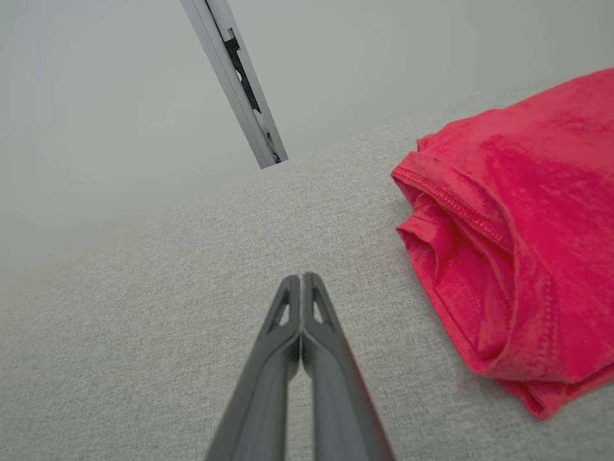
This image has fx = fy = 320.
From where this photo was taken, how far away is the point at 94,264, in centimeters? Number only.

35.1

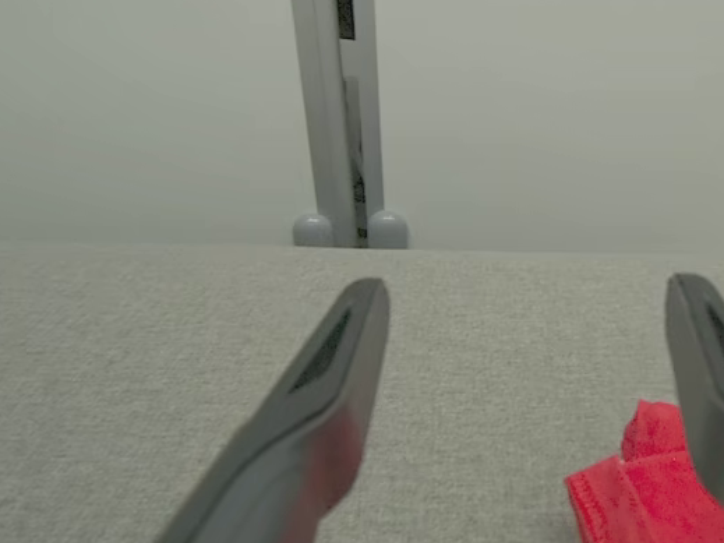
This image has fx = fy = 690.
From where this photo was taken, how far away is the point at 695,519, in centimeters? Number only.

17.4

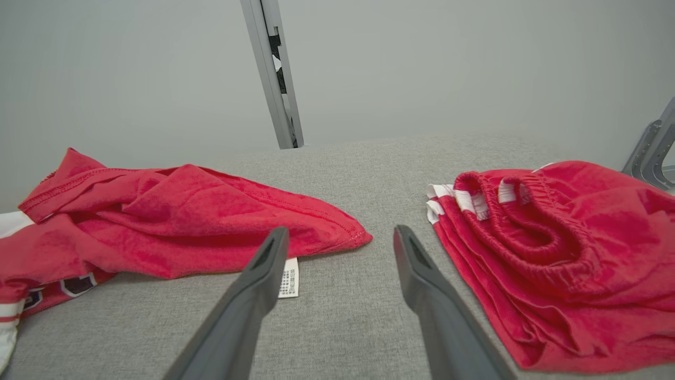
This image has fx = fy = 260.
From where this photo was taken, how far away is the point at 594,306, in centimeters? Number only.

14.2

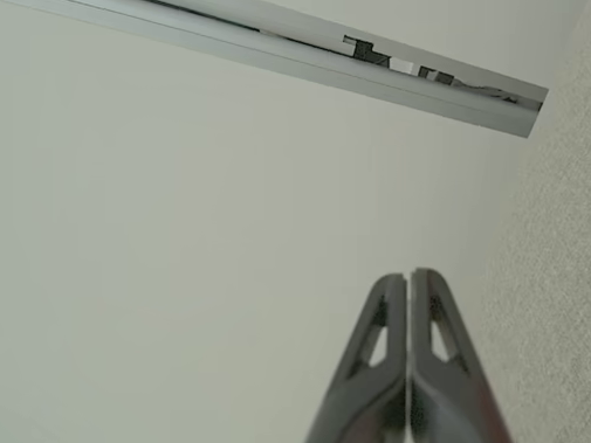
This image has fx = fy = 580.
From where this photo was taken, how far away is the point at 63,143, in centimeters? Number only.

74.7

